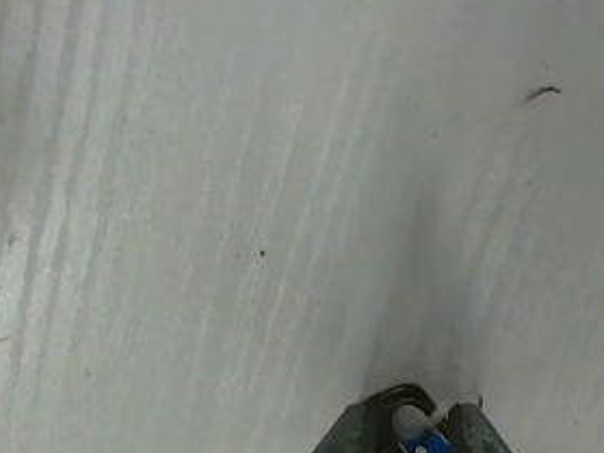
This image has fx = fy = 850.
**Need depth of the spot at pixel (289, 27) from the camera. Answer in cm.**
13.7 centimeters.

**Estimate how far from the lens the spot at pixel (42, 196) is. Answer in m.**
0.142 meters.

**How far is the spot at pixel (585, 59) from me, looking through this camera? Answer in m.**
0.138 meters.

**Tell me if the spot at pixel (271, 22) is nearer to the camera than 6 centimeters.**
No.

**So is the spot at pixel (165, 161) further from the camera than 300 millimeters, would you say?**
No.

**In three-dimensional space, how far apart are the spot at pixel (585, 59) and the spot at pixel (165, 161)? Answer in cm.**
7.0 centimeters.

